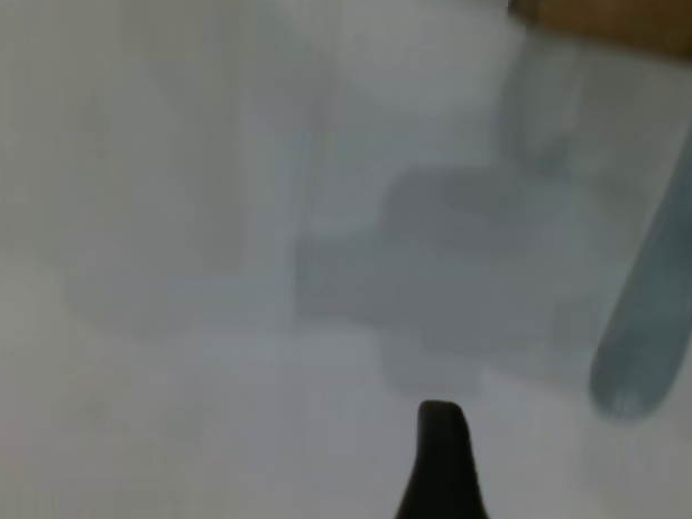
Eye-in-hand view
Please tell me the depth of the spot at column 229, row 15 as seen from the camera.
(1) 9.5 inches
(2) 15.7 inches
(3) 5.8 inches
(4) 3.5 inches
3
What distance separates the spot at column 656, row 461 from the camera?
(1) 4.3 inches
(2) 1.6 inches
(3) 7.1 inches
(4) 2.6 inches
3
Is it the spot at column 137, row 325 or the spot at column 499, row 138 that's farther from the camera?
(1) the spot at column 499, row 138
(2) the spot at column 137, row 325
2
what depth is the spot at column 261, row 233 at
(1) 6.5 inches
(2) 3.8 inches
1
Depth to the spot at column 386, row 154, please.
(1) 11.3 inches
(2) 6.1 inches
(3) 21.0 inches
2
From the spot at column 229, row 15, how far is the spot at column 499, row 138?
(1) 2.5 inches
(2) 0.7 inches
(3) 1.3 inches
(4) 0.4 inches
1
